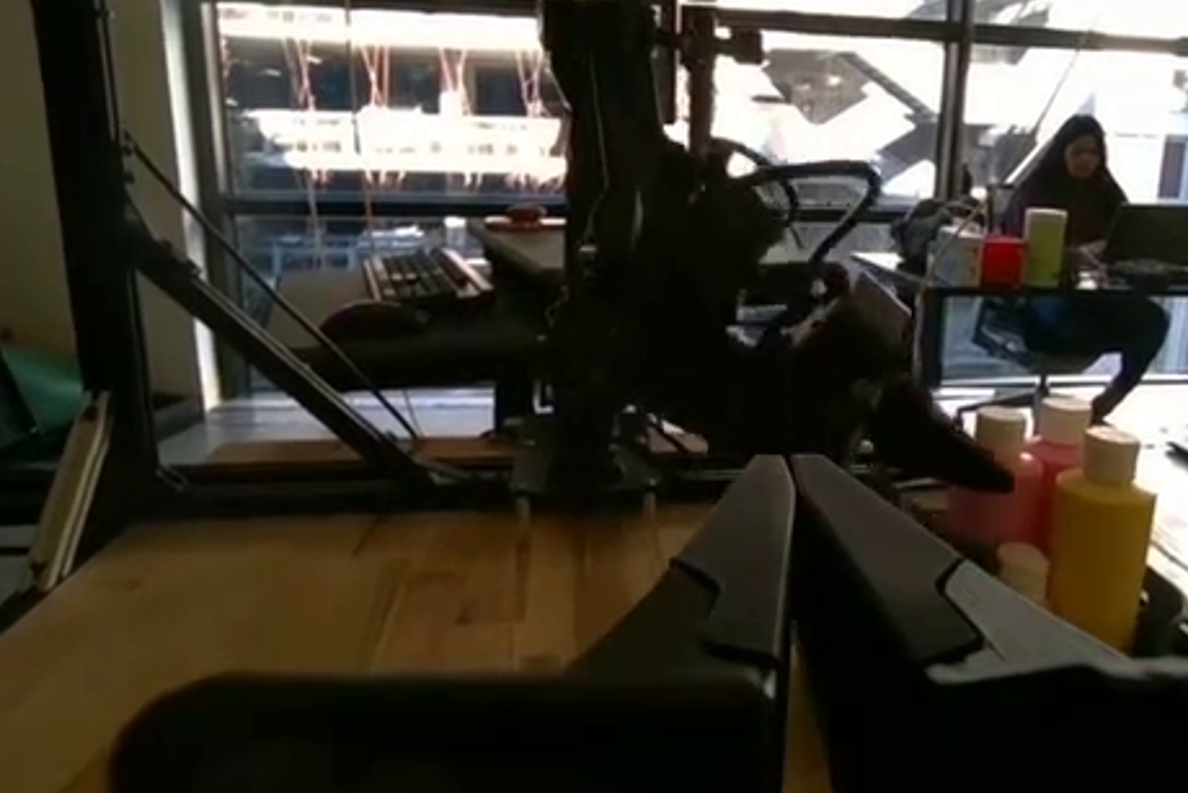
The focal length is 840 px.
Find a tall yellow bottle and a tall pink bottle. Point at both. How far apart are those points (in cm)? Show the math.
Tall yellow bottle: at (1104, 507), depth ≈ 42.1 cm
Tall pink bottle: at (990, 517), depth ≈ 45.5 cm
Difference across the image ≈ 4.8 cm
Depth difference = 45.5 − 42.1 = 3.4 cm
Straight-line distance = √(difference across the image² + depth difference²) = √(4.8² + 3.4²) = 5.9 cm
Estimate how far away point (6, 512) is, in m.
0.659
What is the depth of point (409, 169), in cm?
344.4
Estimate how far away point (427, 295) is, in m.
1.125
